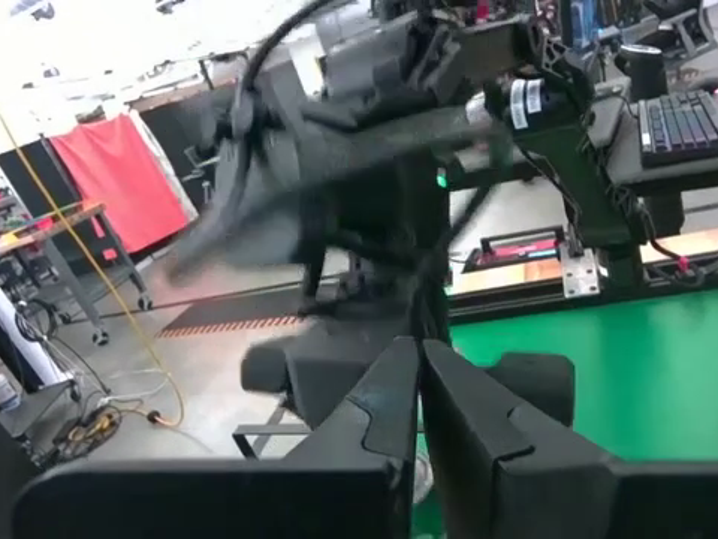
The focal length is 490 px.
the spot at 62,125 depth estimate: 4933mm
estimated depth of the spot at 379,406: 71mm
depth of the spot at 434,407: 86mm
